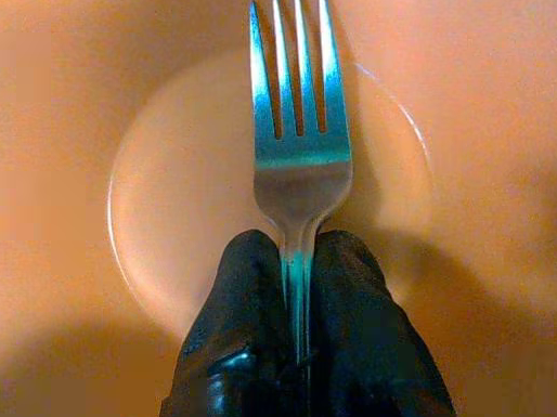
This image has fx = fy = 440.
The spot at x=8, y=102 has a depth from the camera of 11.2 centimeters.
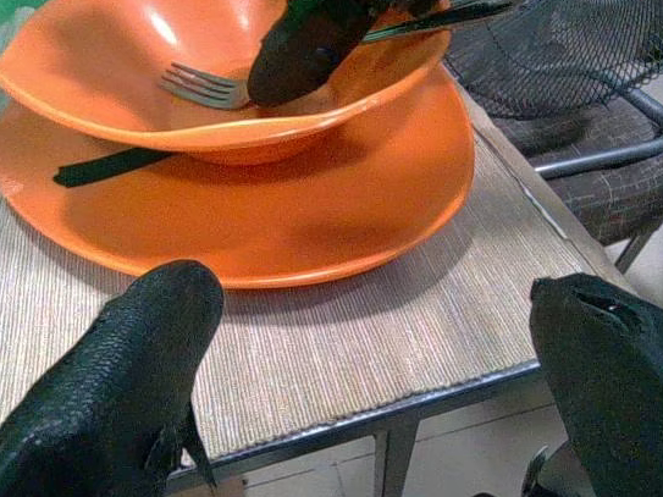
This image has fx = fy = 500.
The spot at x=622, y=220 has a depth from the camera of 65.7 centimeters.
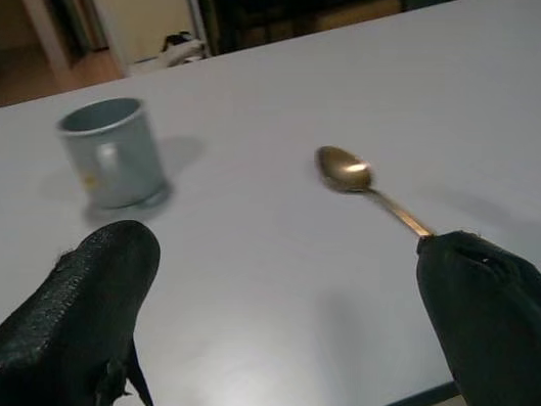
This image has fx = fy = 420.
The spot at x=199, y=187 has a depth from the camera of 39.3 centimeters.
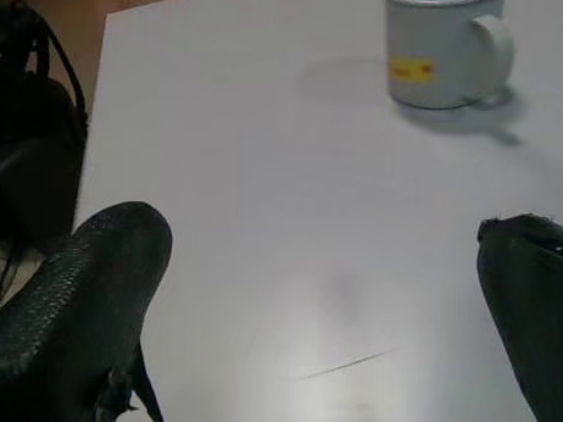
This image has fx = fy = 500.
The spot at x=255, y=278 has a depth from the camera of 26.7 centimeters.
